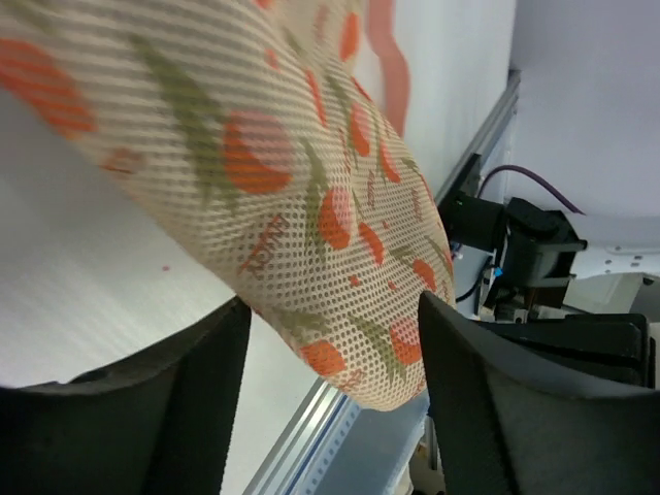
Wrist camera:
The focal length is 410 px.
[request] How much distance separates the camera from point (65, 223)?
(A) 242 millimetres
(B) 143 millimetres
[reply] B
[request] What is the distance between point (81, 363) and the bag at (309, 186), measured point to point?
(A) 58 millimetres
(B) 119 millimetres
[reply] B
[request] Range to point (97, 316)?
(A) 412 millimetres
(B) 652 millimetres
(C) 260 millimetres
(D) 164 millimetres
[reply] D
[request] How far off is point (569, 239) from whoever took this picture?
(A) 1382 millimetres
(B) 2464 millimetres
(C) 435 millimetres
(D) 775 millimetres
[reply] C
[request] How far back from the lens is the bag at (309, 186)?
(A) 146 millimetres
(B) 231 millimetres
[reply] A
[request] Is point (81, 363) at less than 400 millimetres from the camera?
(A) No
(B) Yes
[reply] B
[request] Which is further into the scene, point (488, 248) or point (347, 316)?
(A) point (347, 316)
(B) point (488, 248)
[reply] B
